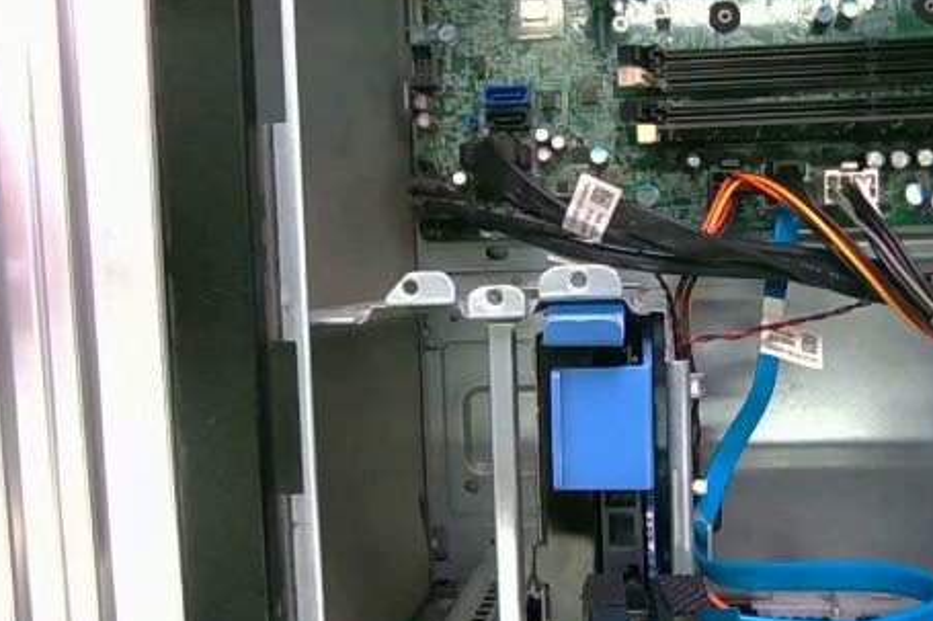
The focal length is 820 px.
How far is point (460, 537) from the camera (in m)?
0.334
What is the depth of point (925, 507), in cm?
32.6
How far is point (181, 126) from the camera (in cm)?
16.1
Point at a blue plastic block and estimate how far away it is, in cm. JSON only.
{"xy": [603, 433], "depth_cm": 17.3}
